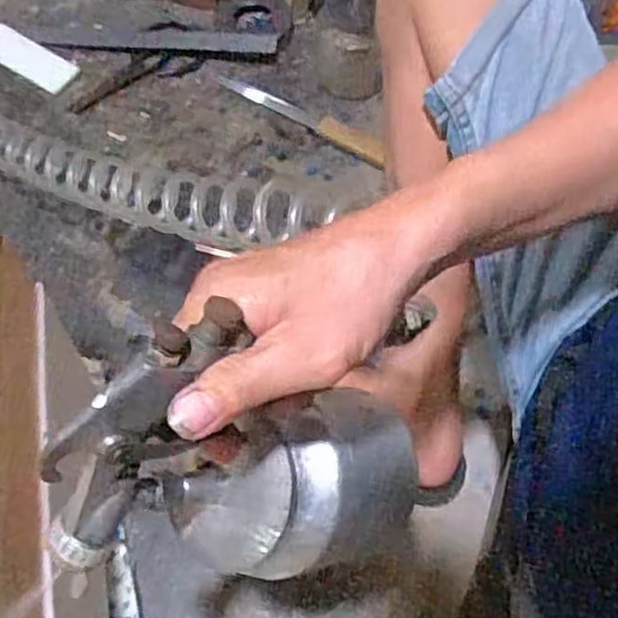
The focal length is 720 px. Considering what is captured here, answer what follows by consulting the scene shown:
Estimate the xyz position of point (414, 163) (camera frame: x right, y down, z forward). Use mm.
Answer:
(82, -113, 552)

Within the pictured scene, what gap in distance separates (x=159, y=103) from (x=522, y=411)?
0.67 meters

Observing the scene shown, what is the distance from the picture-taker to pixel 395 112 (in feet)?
1.78

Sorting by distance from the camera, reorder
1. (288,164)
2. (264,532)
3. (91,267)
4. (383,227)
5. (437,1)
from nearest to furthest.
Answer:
(383,227) < (264,532) < (437,1) < (91,267) < (288,164)

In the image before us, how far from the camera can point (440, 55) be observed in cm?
51.4

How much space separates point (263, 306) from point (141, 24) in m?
0.88

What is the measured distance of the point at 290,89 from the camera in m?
0.98

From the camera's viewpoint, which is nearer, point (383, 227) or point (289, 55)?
point (383, 227)

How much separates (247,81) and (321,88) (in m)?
0.11

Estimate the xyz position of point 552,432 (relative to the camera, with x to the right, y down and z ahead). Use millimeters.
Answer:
(148, 74, 433)

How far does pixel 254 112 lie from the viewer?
3.151ft

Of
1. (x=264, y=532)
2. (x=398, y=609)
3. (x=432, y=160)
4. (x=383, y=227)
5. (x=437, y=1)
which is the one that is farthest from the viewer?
(x=398, y=609)

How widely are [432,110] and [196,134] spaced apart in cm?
48.9

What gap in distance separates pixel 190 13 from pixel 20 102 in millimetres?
280

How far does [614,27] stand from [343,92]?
36.4 cm

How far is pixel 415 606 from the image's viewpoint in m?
0.67

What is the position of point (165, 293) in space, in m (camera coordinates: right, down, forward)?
(-0.165, -0.019, 0.838)

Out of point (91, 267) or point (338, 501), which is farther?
point (91, 267)

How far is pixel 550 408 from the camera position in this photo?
1.444ft

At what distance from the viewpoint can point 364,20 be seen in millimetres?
887

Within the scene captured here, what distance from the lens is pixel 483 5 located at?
1.601 feet

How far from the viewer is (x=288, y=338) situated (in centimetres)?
27.6
